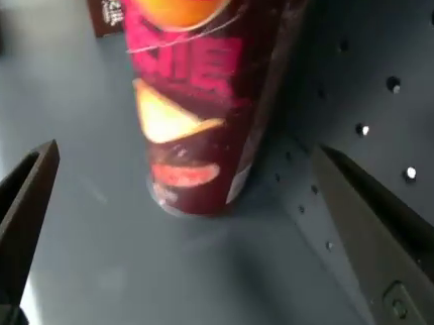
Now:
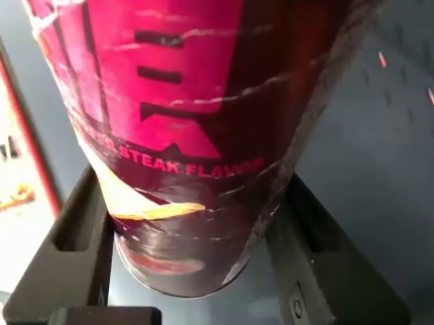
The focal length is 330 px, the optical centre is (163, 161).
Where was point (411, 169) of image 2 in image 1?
[292, 293]
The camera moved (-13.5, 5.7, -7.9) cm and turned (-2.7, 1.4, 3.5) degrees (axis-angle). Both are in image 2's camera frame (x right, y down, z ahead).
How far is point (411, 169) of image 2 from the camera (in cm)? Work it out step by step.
Same point in image 1: (292, 293)
Lens distortion: small
Without the rotation = (292, 293) rotated by (2.7, -1.4, -3.5) degrees = (288, 267)
Parallax in x = 288 - 411 = -123 px
Pixels from centre = 288 - 163 = 125 px
Depth = (focal length * move right - pixels from centre * move ahead) / parallax = (330 * (-13.5) - 125 * (-7.9)) / (-123) = (-4455 - (-987.5)) / (-123) = -3467.5 / (-123) = 28.2 cm
